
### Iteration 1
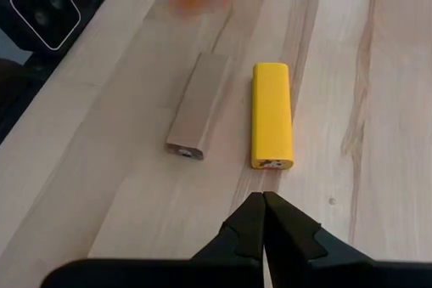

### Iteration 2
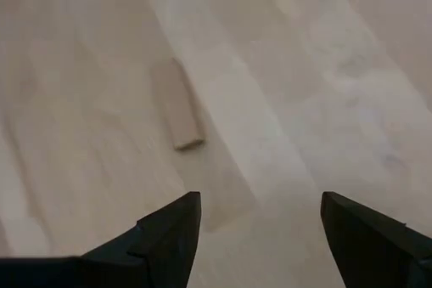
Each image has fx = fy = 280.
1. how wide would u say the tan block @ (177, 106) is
30 millimeters
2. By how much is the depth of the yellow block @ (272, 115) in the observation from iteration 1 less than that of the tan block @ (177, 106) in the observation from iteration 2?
61 millimeters
